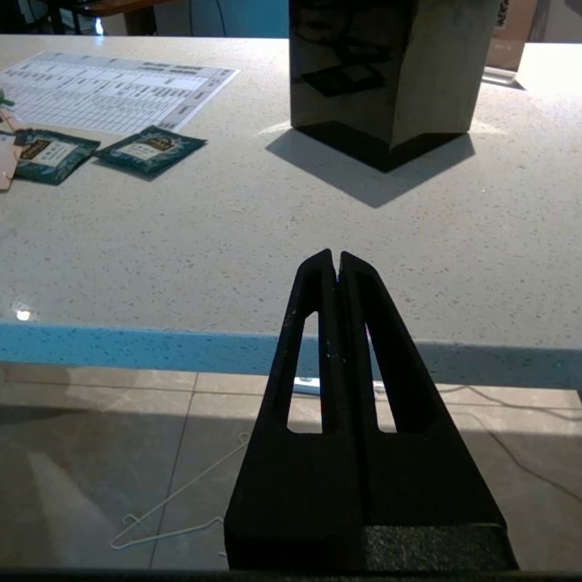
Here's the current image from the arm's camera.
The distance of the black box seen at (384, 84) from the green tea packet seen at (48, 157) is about 31.9 cm.
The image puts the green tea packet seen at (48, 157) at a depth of 50.0 cm.
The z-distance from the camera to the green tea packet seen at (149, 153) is 50.9 cm.
